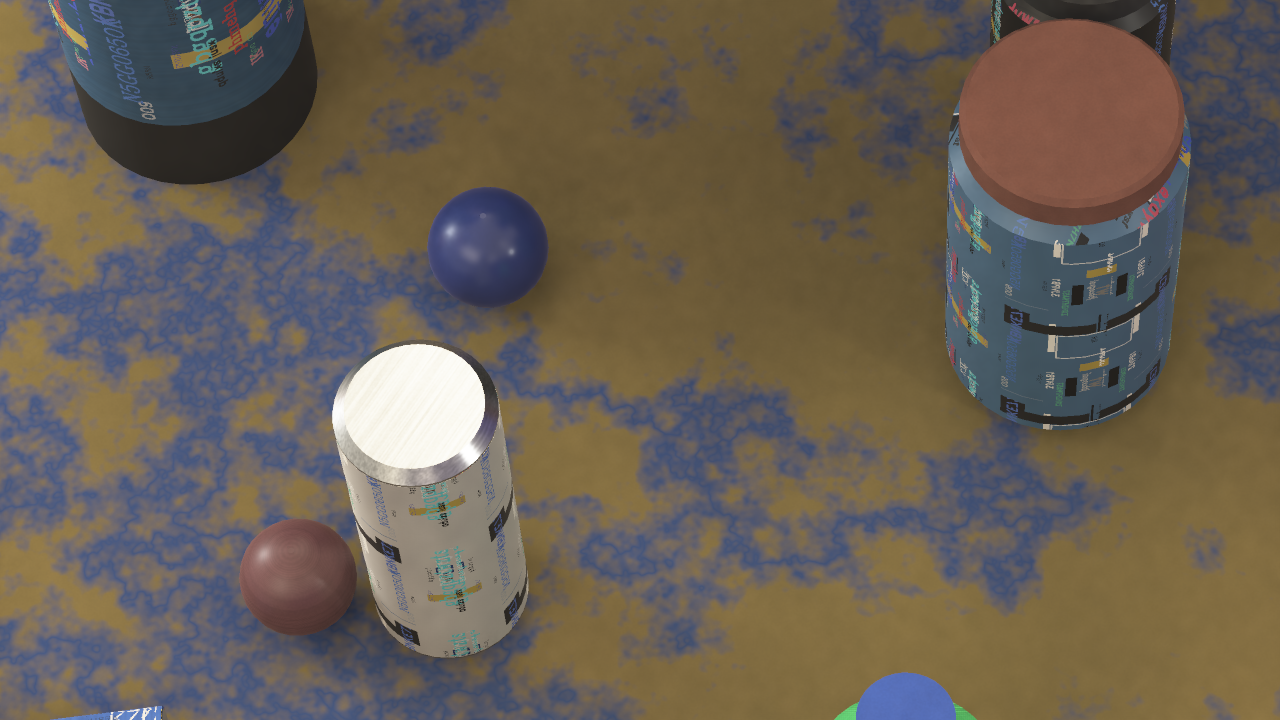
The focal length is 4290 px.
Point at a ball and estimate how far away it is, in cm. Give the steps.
Pixel: (298, 577)
Endpoints: (239, 577), (356, 577)
Apparent span = 356 - 239 = 117 px
Real span ≈ 3.9 cm
Depth = focal length * real span / apparent span = 4290 * 3.9 / 117 = 143.0 cm
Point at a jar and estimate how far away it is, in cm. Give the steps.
Pixel: (1064, 223)
Endpoints: (947, 222), (1182, 226)
Apparent span = sqrt((1182 - 947)^2 + (226 - 222)^2) = 235 px
Real span ≈ 7.7 cm
Depth = focal length * real span / apparent span = 4290 * 7.7 / 235 = 140.6 cm
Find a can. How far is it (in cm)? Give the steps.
Pixel: (432, 497)
Endpoints: (355, 517), (511, 480)
Apparent span = sqrt((511 - 355)^2 + (517 - 480)^2) = 160 px
Real span ≈ 5.2 cm
Depth = focal length * real span / apparent span = 4290 * 5.2 / 160 = 139.4 cm
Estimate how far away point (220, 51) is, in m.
1.50
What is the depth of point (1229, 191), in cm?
153.7
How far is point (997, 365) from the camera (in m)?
1.46
